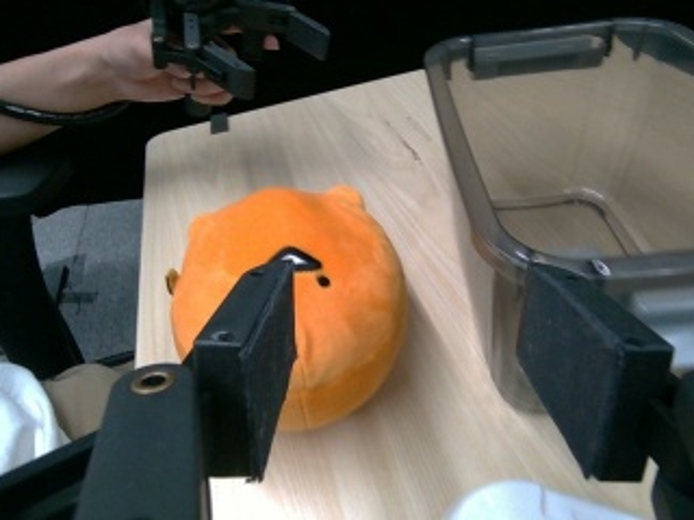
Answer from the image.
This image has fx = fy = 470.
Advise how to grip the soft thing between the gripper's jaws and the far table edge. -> squeeze gently around its sides
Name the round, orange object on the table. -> a plush toy
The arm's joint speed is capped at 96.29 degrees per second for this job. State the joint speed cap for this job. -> 96.29 degrees per second
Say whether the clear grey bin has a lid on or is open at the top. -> The bin is open at the top.
how far away is point column 213, row 163 from the orange plush toy at column 309, row 287 -> 33.6 cm
Does point column 638, row 180 appear deeper in the image than the orange plush toy at column 309, row 287? -> Yep
